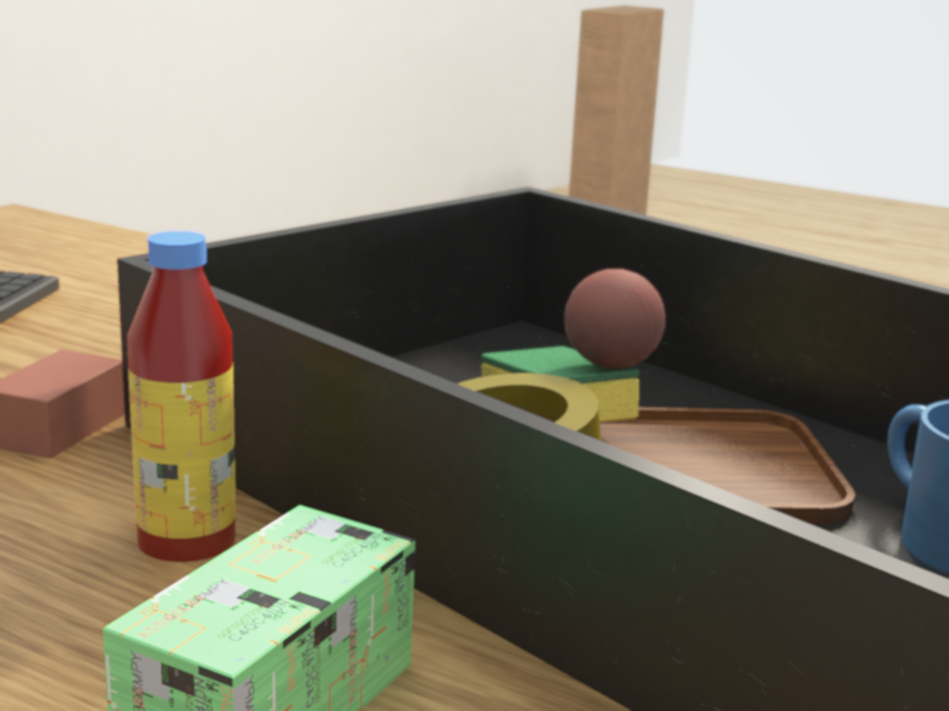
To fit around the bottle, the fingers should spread 54 millimetres.
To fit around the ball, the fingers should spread 65 millimetres.
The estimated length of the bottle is 183 millimetres.
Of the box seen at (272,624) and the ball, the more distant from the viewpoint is the ball.
